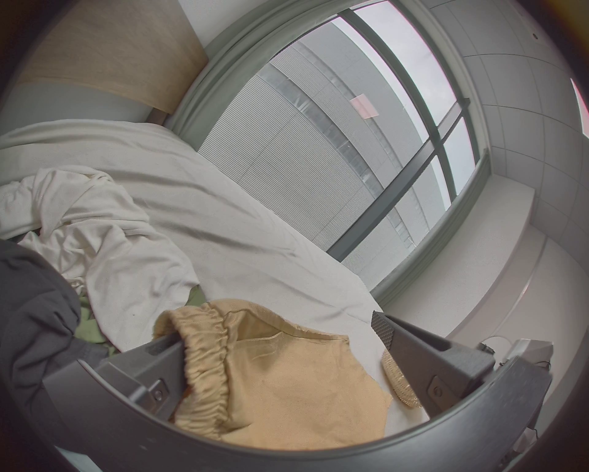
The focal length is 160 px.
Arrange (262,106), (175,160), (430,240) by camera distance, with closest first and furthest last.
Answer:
1. (175,160)
2. (262,106)
3. (430,240)

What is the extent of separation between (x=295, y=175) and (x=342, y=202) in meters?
0.458

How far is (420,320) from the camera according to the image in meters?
1.317

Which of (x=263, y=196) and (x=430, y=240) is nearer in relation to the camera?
(x=263, y=196)

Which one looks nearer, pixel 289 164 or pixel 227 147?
pixel 227 147

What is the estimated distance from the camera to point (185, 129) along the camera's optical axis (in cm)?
69.2

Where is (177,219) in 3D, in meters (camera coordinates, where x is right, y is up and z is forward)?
(-0.242, 0.035, 0.286)

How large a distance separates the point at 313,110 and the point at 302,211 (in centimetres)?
73.4

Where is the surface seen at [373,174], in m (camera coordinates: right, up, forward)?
(0.682, 0.524, 1.211)

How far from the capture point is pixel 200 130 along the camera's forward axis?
0.725 metres

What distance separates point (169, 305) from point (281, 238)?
567mm

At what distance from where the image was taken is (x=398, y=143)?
112.0 centimetres

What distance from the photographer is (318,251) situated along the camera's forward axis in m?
1.050

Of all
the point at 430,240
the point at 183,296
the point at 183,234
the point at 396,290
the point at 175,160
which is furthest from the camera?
the point at 396,290

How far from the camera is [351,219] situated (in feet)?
4.458

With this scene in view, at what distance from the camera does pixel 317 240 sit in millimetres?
1359

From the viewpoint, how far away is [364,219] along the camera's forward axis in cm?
133.9

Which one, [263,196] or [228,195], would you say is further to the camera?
[263,196]

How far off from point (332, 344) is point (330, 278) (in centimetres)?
44.7

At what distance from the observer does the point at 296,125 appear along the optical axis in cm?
92.5

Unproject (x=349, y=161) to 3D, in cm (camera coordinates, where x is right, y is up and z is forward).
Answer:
(43.5, 57.5, 111.8)

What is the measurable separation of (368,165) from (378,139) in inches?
9.45

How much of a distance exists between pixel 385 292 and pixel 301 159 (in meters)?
1.581
